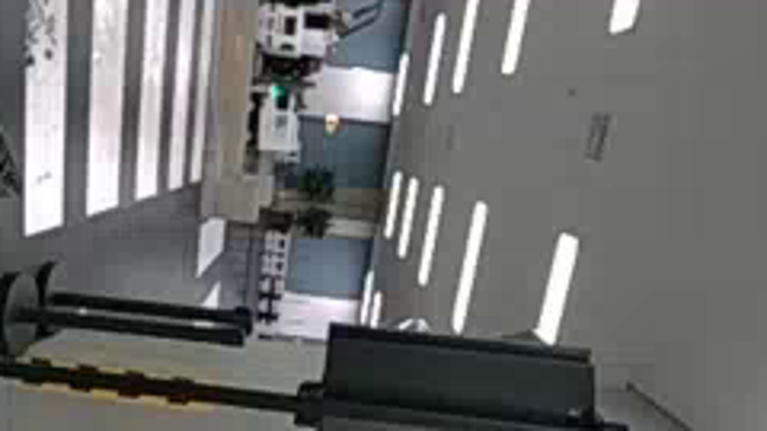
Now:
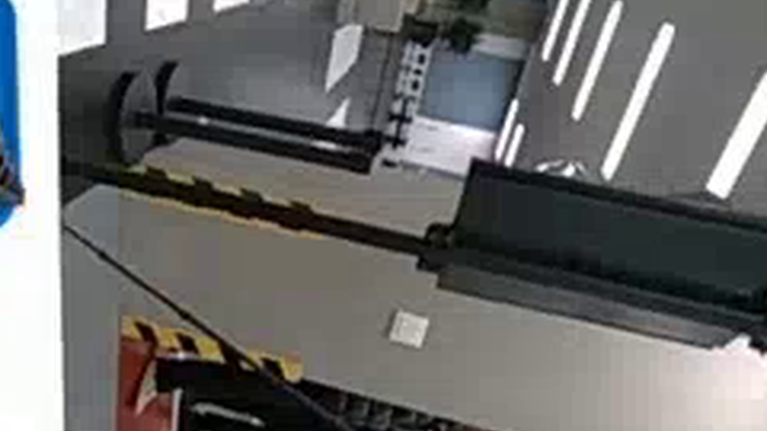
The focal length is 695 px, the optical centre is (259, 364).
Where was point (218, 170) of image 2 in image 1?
[103, 355]
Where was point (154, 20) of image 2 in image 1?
[33, 227]
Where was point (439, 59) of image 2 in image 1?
[298, 242]
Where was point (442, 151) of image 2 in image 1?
[312, 322]
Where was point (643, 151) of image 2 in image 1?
[482, 306]
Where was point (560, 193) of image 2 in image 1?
[406, 345]
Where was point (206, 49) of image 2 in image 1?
[83, 248]
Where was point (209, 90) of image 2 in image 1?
[89, 284]
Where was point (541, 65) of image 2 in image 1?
[386, 241]
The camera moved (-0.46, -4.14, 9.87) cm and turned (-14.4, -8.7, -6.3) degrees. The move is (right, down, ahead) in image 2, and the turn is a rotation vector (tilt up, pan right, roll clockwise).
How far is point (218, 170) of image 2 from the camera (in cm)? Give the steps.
In image 1: (103, 355)
Lens distortion: small
Corrected for the turn = (103, 355) rotated by (14.4, 8.7, 6.3) degrees = (219, 166)
Shift in y = 166 − 170 = -4 px, too small to triangulate
Depth by eye ≈ 268.9 cm
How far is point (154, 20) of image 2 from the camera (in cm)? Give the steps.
In image 1: (33, 227)
Lens distortion: small
Corrected for the turn = (33, 227) rotated by (14.4, 8.7, 6.3) degrees = (158, 20)
Shift in x = 158 − 154 = 4 px, too small to triangulate
Depth by eye ≈ 245.9 cm
